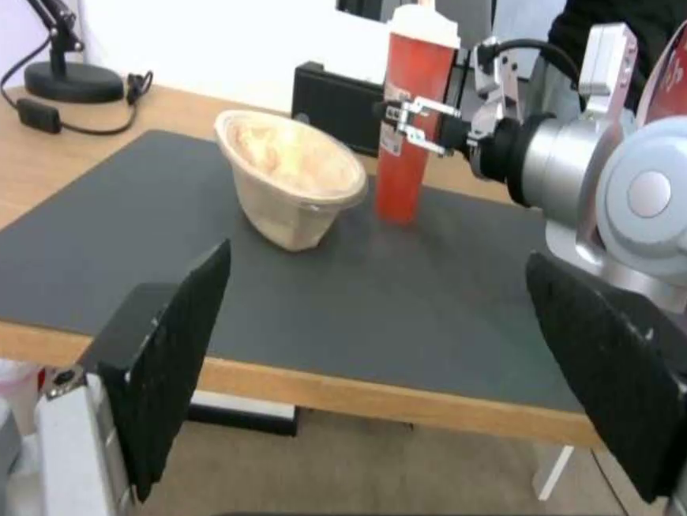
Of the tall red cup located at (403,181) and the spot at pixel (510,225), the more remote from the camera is the spot at pixel (510,225).
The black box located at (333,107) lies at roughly 0.704 m from the camera.
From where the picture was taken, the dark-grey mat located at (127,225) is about 0.369 m away.
